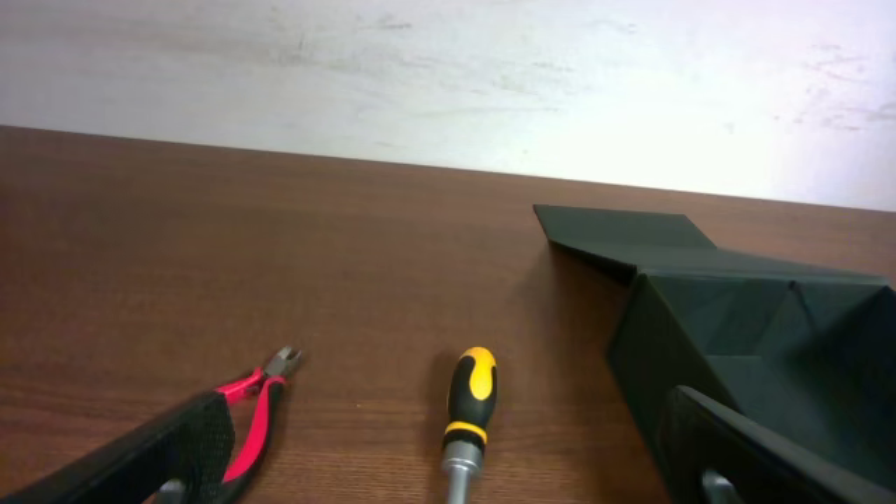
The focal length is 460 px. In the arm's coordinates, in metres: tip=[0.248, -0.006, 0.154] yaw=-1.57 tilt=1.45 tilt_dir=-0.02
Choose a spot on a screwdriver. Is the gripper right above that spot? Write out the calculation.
Screwdriver: pixel (473, 378)
Going straight down, the gripper lands: below the image
Offset right in the image ≈ 0.033 m
Offset up in the image ≈ 0.132 m
Image right, in the arm's axes = (cos(yaw), sin(yaw)) = (cos(-1.57), sin(-1.57)) = (0.001, -1.000)
Image up, in the arm's axes = (-sin(yaw), cos(yaw)) = (1.000, 0.001)
Move = offset right × image right + offset up × image up = 0.033 × (0.001, -1.000) + 0.132 × (1.000, 0.001) = (0.132, -0.033) m
New position = tip + move = (0.248, -0.006) + (0.132, -0.033) = (0.380, -0.039) m
Distance to move = √(0.132² + (-0.033)²) = 0.136 m
Lined up (within 0.02 m)? 0.136 ≥ 0.02, so no
